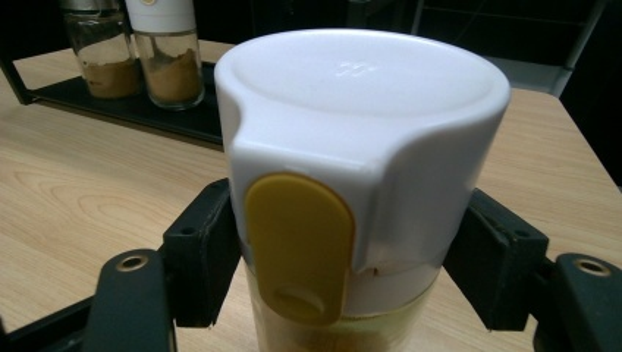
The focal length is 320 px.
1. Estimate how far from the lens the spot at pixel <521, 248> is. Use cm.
6.2 cm
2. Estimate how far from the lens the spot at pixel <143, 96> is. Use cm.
35.4 cm
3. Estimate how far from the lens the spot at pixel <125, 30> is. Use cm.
32.3 cm
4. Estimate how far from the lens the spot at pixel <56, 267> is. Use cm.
17.0 cm
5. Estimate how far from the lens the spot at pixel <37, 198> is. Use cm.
21.8 cm
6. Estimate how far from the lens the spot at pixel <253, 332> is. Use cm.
14.3 cm
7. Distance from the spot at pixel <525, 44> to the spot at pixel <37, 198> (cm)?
198.4 cm
